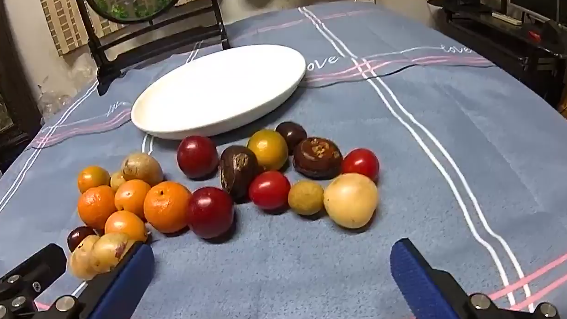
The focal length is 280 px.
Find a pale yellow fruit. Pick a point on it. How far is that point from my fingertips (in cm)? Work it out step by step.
Where the fingertips would meet: at (276, 240), depth ≈ 12.9 cm
Pale yellow fruit: at (350, 196), depth ≈ 18.2 cm
Ahead = object depth − fingertip depth = 18.2 − 12.9 = 5.3 cm
Right of the fingertips ≈ 4.9 cm
Down from the fingertips ≈ -1.4 cm
Distance = √(ahead² + right² + down²) = √(5.3² + 4.9² + (-1.4)²) = 7.4 cm
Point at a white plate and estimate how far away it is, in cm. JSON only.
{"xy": [225, 90], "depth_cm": 41.4}
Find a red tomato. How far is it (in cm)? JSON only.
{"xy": [360, 161], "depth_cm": 21.0}
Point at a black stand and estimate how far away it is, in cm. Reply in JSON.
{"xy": [109, 69], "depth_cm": 64.0}
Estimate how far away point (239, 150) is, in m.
0.229
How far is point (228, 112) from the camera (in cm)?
35.9
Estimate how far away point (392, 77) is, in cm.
34.4
